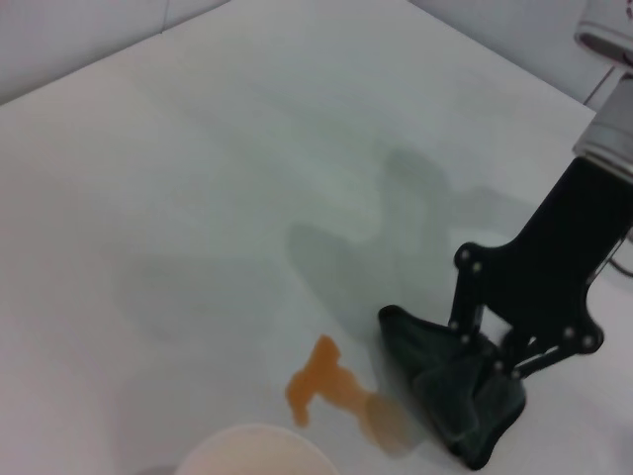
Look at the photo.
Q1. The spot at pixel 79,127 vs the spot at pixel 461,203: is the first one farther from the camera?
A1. no

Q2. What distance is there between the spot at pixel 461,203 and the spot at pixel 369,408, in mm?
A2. 249

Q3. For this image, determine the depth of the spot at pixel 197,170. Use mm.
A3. 454

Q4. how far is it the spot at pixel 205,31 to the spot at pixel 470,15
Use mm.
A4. 388

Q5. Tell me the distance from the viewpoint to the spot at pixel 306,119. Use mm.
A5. 550

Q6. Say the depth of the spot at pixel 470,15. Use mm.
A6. 796

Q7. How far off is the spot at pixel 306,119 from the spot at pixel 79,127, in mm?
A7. 200

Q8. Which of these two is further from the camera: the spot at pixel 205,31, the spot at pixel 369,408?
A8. spot at pixel 205,31

